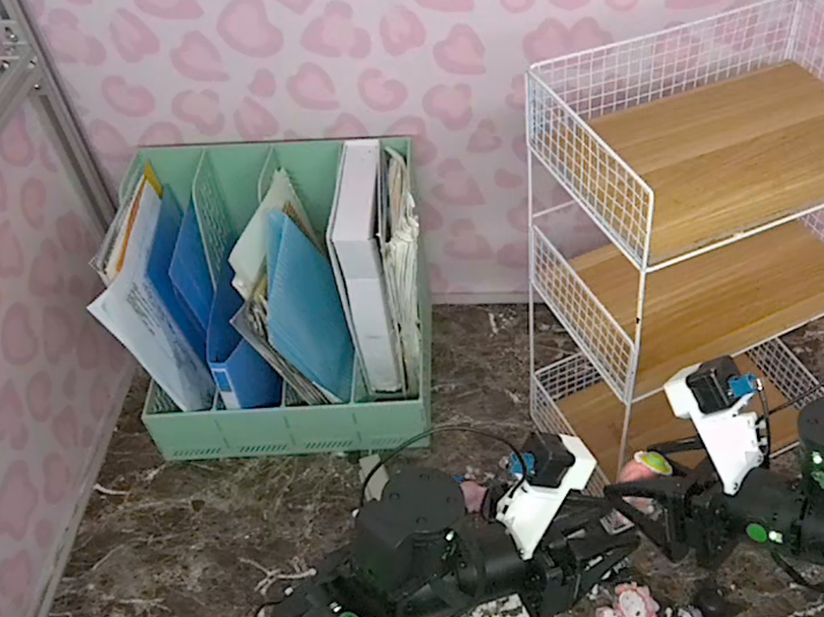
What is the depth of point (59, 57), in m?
0.986
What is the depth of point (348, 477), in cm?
105.4
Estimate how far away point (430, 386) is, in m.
1.137
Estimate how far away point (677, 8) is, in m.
0.949
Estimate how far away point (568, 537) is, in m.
0.648
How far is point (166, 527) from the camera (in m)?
1.009
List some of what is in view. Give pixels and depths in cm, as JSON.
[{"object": "papers and folders", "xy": [296, 313], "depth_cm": 95.7}, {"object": "mint green file organizer", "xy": [310, 426], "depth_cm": 103.1}]
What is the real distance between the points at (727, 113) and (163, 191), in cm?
67.3
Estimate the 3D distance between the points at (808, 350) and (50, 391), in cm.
97.3
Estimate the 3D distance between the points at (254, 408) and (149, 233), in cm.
23.2
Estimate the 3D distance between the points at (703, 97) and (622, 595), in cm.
51.3
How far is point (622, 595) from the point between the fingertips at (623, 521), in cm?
23.2
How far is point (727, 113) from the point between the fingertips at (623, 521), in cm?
39.8
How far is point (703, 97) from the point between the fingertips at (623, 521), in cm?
41.9
